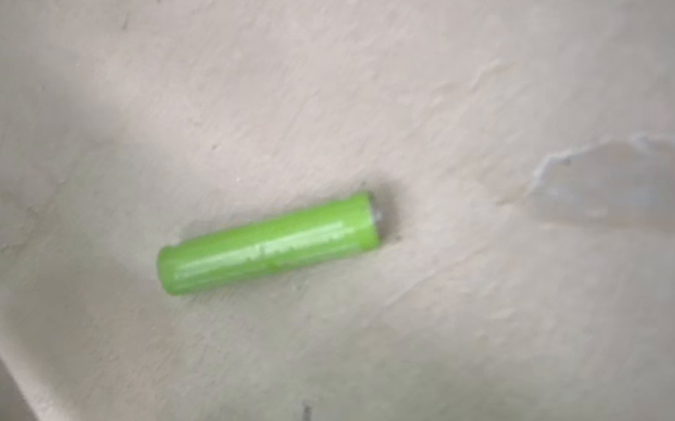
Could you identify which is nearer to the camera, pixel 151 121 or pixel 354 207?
pixel 354 207

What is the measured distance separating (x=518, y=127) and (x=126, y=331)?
85 millimetres

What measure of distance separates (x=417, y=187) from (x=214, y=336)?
48 millimetres

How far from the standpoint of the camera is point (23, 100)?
132 millimetres

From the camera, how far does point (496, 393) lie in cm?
9.5

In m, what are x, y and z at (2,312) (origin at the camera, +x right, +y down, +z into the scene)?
(-0.087, 0.025, 0.118)

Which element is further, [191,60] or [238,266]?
[191,60]

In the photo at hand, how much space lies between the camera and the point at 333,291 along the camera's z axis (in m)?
0.103

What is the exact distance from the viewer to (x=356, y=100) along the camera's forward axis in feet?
0.367

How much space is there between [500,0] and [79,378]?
0.366 feet

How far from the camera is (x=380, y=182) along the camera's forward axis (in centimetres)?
10.7

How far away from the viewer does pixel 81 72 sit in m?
0.129

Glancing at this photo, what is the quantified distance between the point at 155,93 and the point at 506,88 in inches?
2.87

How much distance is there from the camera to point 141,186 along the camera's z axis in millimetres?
118

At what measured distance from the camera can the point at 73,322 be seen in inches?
4.45

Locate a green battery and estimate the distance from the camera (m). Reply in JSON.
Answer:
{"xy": [269, 242], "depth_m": 0.098}

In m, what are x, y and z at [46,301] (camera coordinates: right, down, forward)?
(-0.072, 0.021, 0.116)
